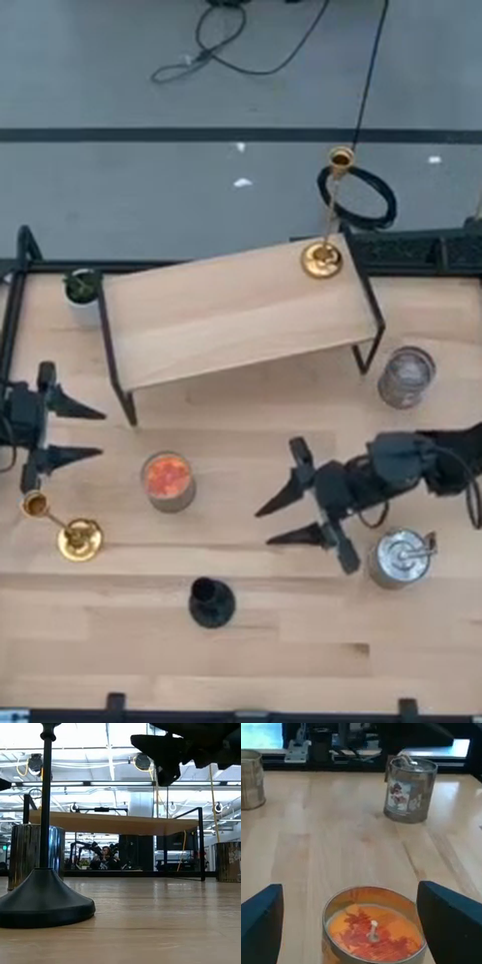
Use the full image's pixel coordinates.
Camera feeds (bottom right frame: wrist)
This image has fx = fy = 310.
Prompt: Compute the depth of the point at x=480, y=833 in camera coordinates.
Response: Approximately 0.550 meters

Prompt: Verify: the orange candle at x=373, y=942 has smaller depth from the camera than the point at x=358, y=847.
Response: Yes

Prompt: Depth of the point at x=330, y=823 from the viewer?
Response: Approximately 0.532 meters

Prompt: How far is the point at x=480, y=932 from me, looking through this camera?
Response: Approximately 0.076 meters

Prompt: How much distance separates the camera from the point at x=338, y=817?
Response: Approximately 0.551 meters

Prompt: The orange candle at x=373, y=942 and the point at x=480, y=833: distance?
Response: Approximately 0.378 meters

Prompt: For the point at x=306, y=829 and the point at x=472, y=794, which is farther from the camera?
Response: The point at x=472, y=794

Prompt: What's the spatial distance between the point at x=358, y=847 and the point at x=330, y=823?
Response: Approximately 0.084 meters

